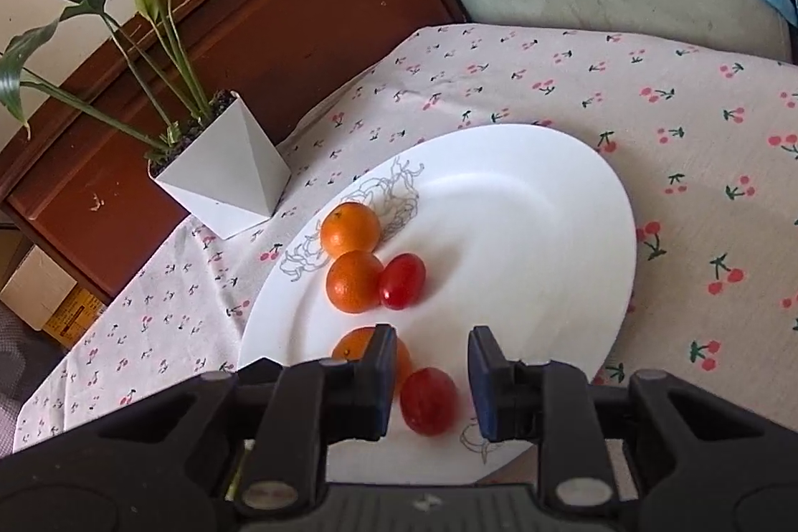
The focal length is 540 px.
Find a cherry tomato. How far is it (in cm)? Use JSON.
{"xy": [428, 399], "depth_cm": 18.1}
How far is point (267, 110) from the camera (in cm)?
45.4
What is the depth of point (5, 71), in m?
0.184
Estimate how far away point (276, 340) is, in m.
0.262
